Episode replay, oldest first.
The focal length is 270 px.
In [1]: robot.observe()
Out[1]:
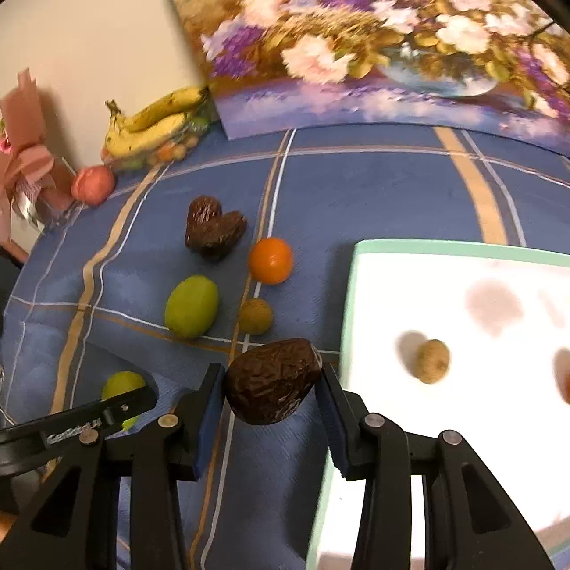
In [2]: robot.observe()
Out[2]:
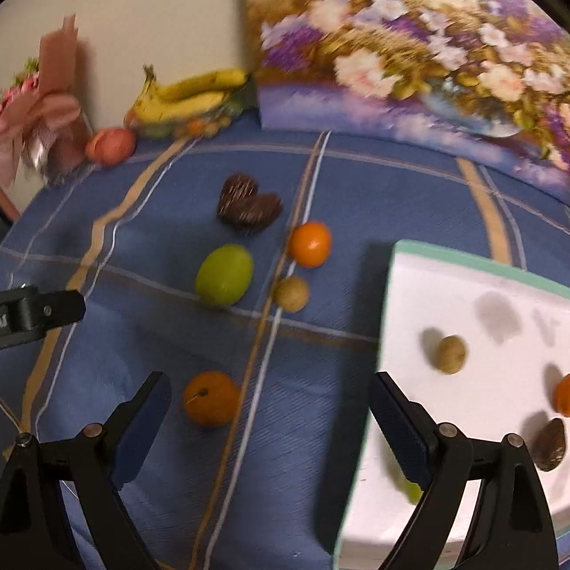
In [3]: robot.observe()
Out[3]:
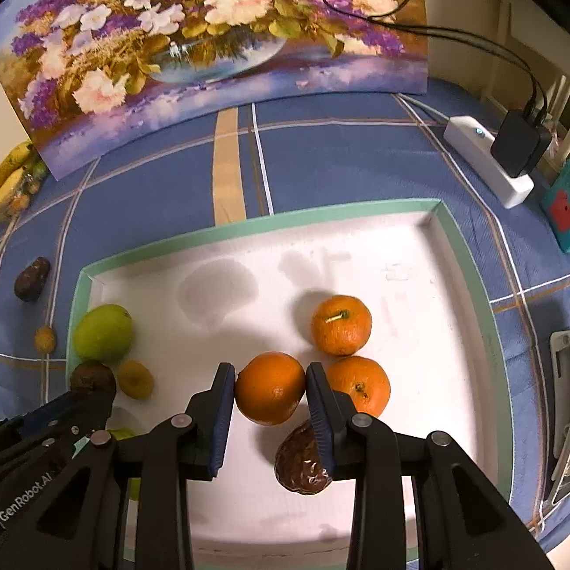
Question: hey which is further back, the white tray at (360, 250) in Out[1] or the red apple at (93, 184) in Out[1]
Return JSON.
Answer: {"estimate": "red apple"}

